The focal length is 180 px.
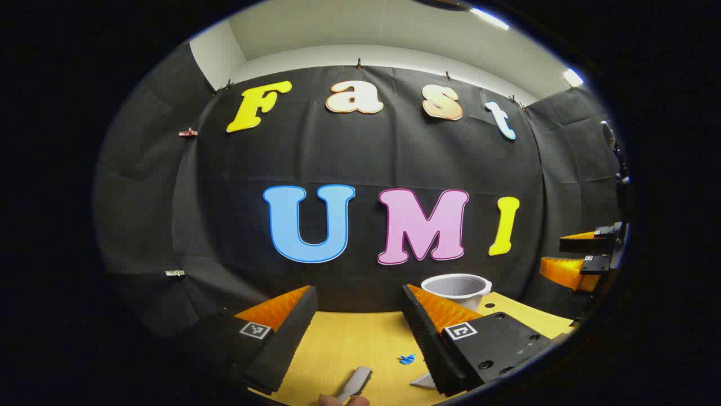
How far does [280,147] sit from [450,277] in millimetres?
785

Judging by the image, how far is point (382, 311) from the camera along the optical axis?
650 mm

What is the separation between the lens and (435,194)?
59.4 cm

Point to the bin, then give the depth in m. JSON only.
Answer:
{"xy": [456, 286], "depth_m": 0.497}

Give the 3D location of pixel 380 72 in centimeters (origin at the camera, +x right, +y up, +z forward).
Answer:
(10.2, 74.1, 64.4)

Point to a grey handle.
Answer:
(356, 384)

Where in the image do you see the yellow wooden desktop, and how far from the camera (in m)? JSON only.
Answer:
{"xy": [349, 338], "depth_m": 0.474}

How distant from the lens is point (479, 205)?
60.6cm

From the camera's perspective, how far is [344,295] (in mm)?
612

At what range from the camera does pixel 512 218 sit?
0.622m

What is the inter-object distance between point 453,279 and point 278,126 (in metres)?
0.887

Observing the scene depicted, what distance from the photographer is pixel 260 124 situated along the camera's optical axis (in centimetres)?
56.4

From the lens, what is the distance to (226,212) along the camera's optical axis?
1.791 ft

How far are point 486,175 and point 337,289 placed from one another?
794 millimetres

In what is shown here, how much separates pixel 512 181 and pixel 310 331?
1.124 m

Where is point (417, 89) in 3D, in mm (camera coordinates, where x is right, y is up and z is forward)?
(266, 612, 640)

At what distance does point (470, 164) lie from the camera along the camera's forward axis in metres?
0.610
